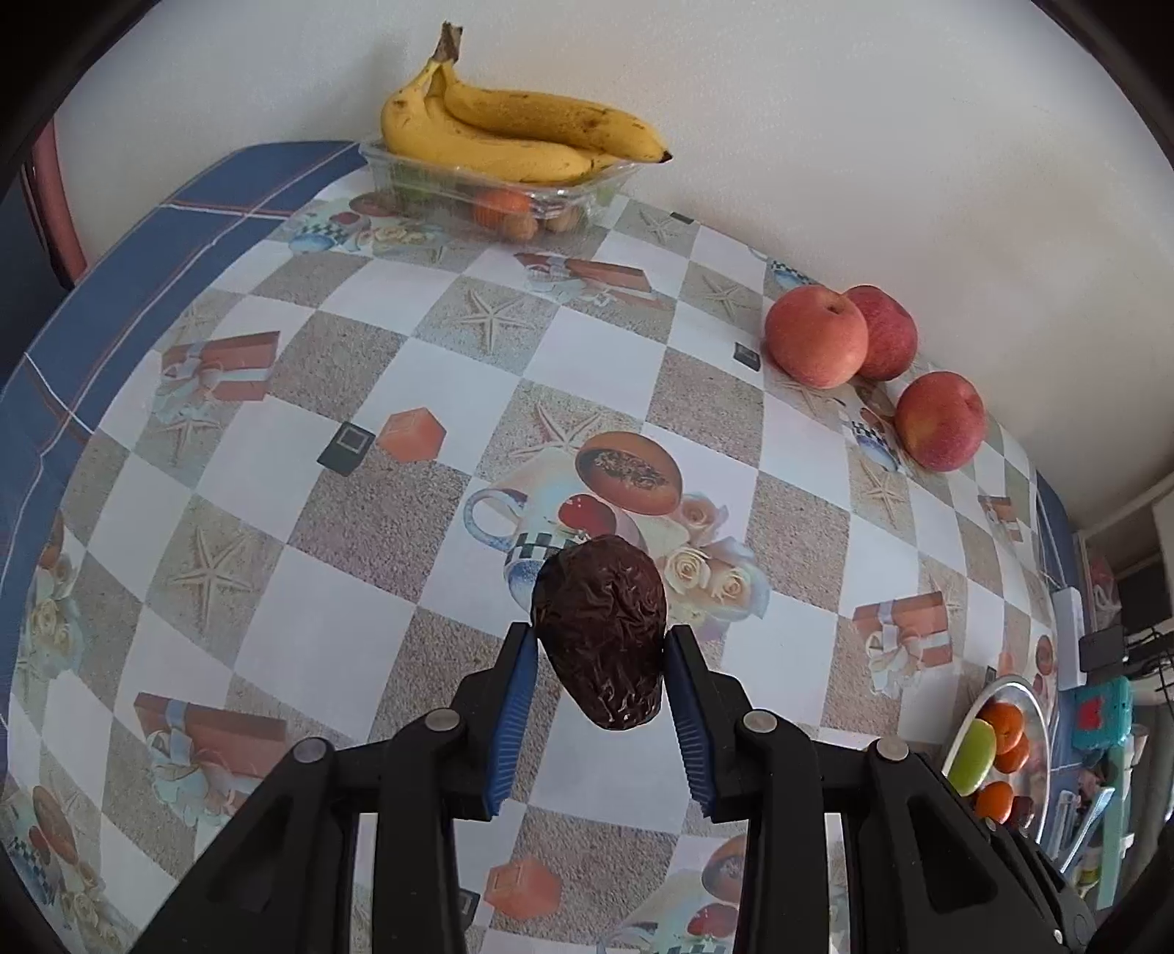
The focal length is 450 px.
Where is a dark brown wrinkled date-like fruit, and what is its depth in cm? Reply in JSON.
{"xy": [596, 610], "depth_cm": 10.8}
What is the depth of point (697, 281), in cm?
29.9
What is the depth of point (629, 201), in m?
0.324
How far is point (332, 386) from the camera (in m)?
0.191
